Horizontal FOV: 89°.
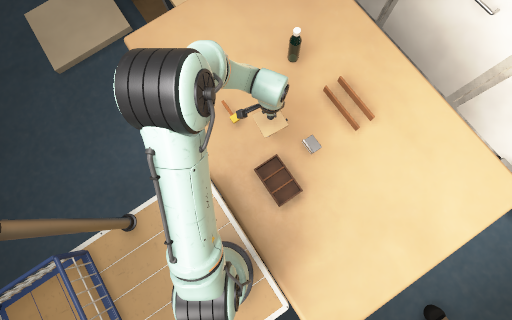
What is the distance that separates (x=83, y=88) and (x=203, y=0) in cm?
136.8

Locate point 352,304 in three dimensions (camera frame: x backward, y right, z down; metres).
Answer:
(-0.844, 0.314, 0.470)

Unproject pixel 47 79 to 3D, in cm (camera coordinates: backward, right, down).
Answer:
(-197.9, -158.8, -61.3)

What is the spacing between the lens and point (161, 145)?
1.051 feet

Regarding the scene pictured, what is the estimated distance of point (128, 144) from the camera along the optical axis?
6.040 ft

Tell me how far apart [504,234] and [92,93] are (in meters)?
2.935

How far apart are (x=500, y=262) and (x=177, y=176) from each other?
209.6 cm

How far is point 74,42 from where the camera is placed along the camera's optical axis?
1.976 meters

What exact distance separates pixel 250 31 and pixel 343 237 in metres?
0.875

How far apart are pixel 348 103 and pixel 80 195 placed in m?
1.806

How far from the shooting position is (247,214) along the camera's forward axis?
918 mm

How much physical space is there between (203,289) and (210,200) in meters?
0.153

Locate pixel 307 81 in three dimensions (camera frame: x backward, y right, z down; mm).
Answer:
(-1011, 200, -305)

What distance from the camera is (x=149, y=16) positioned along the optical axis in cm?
194.4

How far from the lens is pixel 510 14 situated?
118.3 cm

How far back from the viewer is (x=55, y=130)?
1890 mm

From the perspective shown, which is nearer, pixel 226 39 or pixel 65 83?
pixel 226 39

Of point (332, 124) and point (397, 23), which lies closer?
point (332, 124)

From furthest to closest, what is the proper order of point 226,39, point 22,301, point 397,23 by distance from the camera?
point 397,23 > point 226,39 > point 22,301

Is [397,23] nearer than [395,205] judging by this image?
No

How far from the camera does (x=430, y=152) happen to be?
0.932 m

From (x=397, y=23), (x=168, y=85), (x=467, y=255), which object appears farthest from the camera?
(x=397, y=23)

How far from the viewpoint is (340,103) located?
0.949 metres
